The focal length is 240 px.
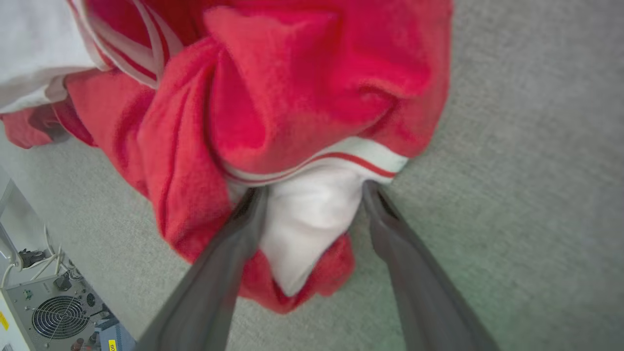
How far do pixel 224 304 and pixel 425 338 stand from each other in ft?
0.17

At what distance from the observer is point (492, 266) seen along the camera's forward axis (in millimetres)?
87

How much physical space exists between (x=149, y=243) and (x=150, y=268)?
16 millimetres

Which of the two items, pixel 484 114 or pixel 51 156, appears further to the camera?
pixel 51 156

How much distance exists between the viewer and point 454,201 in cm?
9.1

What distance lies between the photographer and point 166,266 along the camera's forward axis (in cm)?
13.1

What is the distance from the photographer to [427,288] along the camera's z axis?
0.06 m

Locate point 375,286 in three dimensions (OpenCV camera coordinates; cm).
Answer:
(2.7, 4.8, 9.8)

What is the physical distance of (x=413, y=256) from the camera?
68 millimetres

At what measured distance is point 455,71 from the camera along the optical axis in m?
0.09

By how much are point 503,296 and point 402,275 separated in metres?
0.05

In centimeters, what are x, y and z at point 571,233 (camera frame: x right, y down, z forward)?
(9.5, 2.2, 8.1)

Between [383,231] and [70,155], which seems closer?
[383,231]

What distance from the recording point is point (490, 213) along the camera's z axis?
88 mm

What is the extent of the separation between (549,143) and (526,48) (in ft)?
0.13

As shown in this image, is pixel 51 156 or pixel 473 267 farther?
pixel 51 156

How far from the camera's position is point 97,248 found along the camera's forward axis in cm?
14.9

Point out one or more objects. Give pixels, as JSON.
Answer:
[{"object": "red cloth", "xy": [292, 87]}, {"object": "fan-fronted equipment box", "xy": [53, 316]}]
